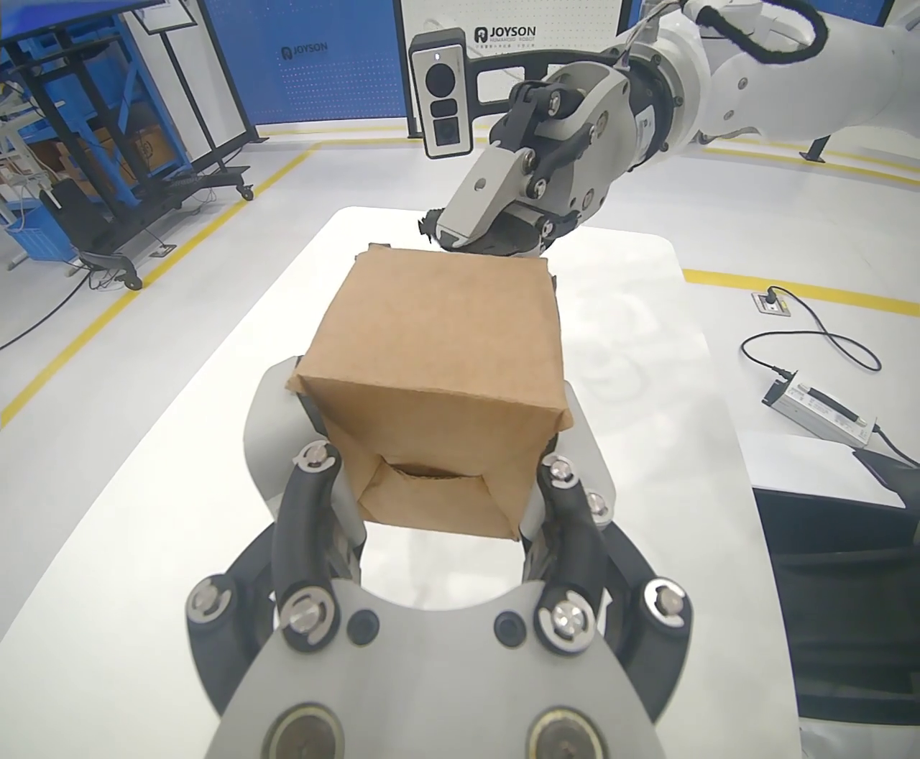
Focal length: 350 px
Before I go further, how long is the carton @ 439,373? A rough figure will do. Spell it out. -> four inches
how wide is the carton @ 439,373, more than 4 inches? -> no
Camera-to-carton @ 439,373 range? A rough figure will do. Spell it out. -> four inches
